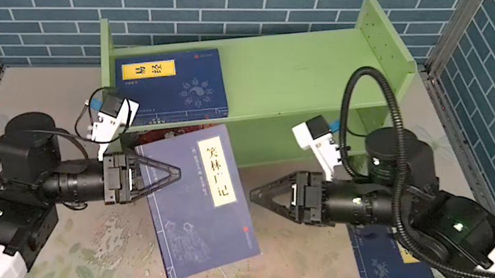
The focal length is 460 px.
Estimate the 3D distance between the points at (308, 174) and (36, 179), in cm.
34.0
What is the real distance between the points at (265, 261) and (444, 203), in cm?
44.8
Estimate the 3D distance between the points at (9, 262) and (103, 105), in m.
0.226
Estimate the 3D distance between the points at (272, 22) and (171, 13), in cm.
25.6
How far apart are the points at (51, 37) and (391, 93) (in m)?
0.948
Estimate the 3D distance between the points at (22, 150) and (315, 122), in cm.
38.1
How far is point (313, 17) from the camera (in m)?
1.159
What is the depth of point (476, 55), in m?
1.113
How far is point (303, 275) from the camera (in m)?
0.890
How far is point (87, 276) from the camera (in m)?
0.889
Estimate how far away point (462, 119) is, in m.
1.185
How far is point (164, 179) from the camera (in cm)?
63.0
